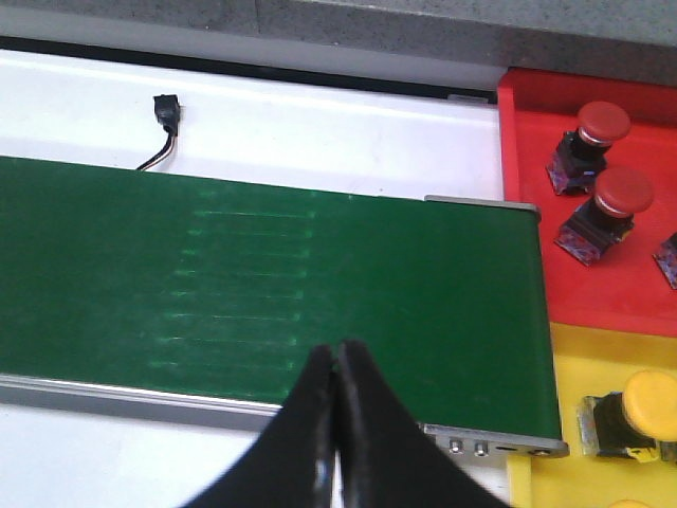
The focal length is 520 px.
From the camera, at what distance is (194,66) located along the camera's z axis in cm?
51.7

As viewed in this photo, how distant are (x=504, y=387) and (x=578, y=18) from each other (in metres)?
0.31

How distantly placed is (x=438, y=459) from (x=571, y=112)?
48.9cm

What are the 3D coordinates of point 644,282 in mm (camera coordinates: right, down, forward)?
(237, 31, 402)

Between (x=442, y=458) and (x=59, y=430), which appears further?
(x=59, y=430)

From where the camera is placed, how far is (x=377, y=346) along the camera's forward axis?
302mm

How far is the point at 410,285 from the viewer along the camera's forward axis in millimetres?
323

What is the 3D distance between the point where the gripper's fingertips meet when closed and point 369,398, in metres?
0.03

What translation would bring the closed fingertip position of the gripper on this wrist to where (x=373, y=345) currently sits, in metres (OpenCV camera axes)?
(0.020, 0.028, 0.186)

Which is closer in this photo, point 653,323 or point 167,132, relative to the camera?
point 653,323

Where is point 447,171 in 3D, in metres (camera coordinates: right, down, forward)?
(0.100, -0.061, 0.458)

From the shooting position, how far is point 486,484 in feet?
1.08

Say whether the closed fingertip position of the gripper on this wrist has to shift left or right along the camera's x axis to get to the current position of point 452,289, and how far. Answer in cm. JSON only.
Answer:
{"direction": "right", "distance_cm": 7.0}

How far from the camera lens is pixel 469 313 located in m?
0.31

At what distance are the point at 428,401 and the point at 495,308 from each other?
0.236 ft

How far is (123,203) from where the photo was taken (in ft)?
1.14

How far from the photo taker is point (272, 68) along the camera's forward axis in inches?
20.33

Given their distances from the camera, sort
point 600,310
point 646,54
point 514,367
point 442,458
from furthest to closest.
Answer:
1. point 646,54
2. point 600,310
3. point 514,367
4. point 442,458

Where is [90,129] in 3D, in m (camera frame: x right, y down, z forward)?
(-0.219, -0.101, 0.471)

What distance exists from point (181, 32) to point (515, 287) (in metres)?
0.37

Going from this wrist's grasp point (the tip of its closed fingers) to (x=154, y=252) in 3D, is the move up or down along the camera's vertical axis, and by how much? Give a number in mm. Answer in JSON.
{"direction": "up", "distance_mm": 25}

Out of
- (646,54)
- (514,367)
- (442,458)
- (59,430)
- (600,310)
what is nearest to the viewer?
(442,458)

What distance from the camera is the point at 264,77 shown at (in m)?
0.51

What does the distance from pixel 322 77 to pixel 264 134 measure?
91mm

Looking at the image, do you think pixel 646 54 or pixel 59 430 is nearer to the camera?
pixel 59 430

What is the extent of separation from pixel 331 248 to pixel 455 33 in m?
0.22

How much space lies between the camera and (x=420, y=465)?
69 millimetres
